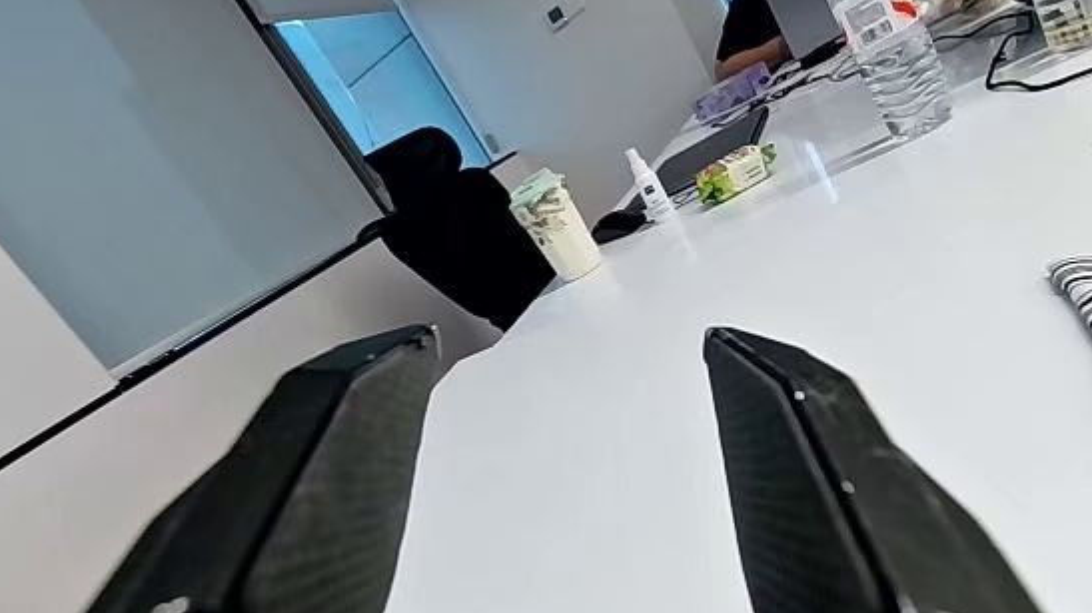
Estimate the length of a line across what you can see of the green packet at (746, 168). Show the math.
True span ≈ 11.4 cm
Edges: (698, 192), (775, 154)
Apparent span = √((775 - 698)² + (192 - 154)²) = 86 px
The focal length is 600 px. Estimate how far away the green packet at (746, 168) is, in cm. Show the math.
Depth = focal length × true span / apparent span = 600 × 11.4 / 86 = 79.5 cm
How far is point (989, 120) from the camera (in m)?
0.56
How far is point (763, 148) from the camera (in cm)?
83.0
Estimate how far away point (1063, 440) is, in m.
0.24
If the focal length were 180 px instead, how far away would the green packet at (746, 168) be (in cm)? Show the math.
Depth = focal length × true span / apparent span = 180 × 11.4 / 86 = 23.9 cm
